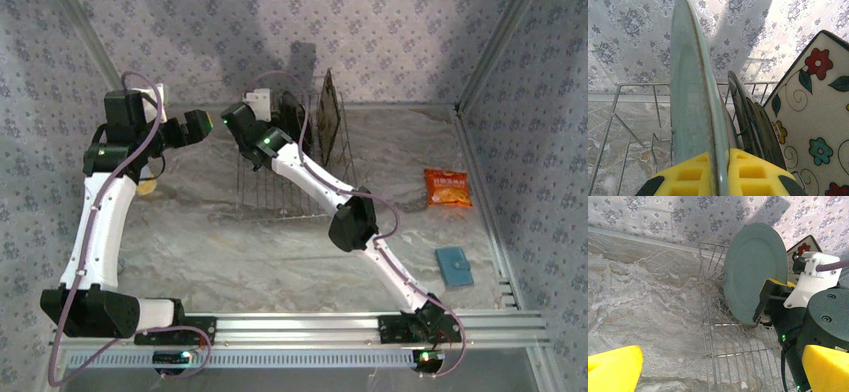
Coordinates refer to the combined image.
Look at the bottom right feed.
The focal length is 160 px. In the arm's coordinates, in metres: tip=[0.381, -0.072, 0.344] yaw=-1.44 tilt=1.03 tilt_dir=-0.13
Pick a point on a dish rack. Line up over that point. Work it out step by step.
Dish rack: at (726, 334)
Going straight down, the gripper lands at: (665, 378)
Offset right in the image ≈ 0.151 m
Offset up in the image ≈ 0.116 m
Image right, in the arm's axes = (cos(yaw), sin(yaw)) = (cos(-1.44), sin(-1.44)) = (0.130, -0.991)
Image up, in the arm's axes = (-sin(yaw), cos(yaw)) = (0.991, 0.130)
Move = offset right · image right + offset up · image up = 0.151 · (0.130, -0.991) + 0.116 · (0.991, 0.130) = (0.135, -0.135) m
New position = tip + move = (0.381, -0.072) + (0.135, -0.135) = (0.516, -0.207) m
Length of the move = √(0.135² + (-0.135)²) = 0.191 m
Lined up before the move (within 0.02 m)? 0.191 ≥ 0.02, so no
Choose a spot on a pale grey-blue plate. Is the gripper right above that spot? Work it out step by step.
Pale grey-blue plate: at (755, 273)
Going straight down, the gripper lands at: (665, 378)
Offset right in the image ≈ 0.141 m
Offset up in the image ≈ 0.206 m
Image right, in the arm's axes = (cos(yaw), sin(yaw)) = (cos(-1.44), sin(-1.44)) = (0.130, -0.991)
Image up, in the arm's axes = (-sin(yaw), cos(yaw)) = (0.991, 0.130)
Move = offset right · image right + offset up · image up = 0.141 · (0.130, -0.991) + 0.206 · (0.991, 0.130) = (0.222, -0.113) m
New position = tip + move = (0.381, -0.072) + (0.222, -0.113) = (0.603, -0.185) m
Length of the move = √(0.222² + (-0.113)²) = 0.249 m
Lined up (within 0.02 m)? 0.249 ≥ 0.02, so no
